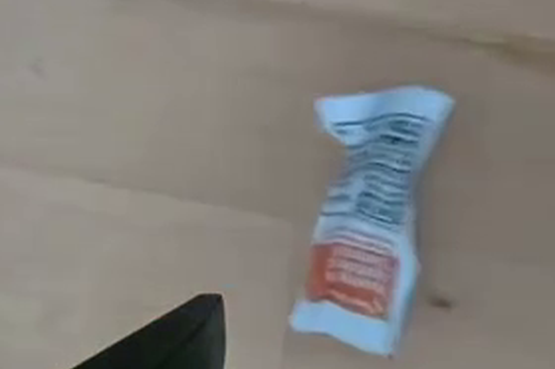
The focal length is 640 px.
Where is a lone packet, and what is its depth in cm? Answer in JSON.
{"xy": [369, 221], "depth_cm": 14.9}
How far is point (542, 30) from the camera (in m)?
0.129
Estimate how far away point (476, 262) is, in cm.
14.9
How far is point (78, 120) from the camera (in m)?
0.163
